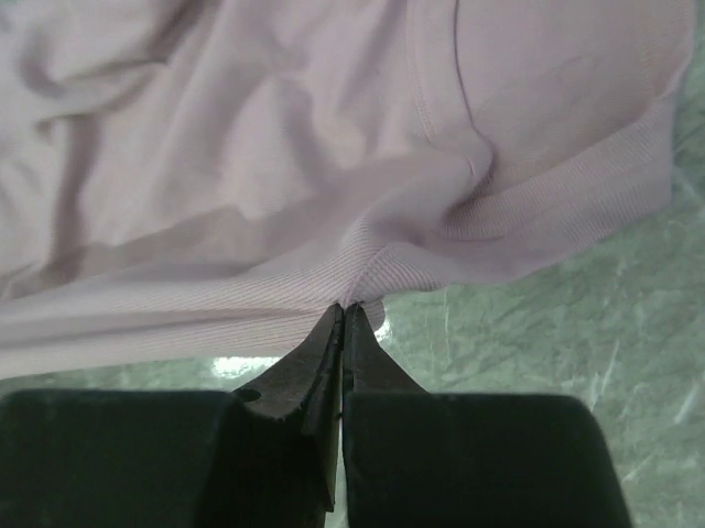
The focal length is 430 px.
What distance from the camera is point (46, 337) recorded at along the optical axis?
0.711 ft

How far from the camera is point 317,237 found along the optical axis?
8.98 inches

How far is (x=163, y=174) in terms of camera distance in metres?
0.25

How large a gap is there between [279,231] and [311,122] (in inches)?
2.40

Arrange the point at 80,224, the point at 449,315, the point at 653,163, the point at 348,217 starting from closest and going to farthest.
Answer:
the point at 653,163, the point at 348,217, the point at 449,315, the point at 80,224

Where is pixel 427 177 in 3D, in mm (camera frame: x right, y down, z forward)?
(31, -40, 204)

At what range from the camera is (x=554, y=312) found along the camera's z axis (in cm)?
23.9

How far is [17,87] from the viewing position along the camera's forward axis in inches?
10.13

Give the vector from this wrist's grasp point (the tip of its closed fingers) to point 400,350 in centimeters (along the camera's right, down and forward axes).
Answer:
(2.9, 3.5, 11.1)

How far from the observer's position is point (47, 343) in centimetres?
21.7

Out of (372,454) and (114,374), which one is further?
(114,374)

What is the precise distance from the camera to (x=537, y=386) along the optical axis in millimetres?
249

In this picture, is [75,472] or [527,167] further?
[527,167]

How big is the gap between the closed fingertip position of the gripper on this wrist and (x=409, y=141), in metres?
0.10

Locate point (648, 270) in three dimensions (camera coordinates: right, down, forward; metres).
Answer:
(0.150, 0.004, 0.225)

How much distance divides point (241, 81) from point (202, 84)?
0.90 inches

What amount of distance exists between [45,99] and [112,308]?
0.495ft

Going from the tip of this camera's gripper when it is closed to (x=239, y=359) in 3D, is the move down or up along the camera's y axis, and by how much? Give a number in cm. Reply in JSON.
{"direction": "down", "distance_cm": 4.5}

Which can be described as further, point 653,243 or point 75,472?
point 653,243

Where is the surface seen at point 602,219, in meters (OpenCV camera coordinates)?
(0.102, -0.018, 0.183)

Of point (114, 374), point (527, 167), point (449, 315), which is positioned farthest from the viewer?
point (114, 374)

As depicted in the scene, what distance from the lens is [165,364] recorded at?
0.966ft

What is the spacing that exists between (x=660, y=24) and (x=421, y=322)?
183mm

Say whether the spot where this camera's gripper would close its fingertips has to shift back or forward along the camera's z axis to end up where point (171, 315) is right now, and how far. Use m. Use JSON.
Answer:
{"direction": "forward", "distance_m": 0.054}

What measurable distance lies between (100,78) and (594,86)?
0.876 ft

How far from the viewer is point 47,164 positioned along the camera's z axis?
271mm

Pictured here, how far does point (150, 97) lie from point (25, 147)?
95 mm
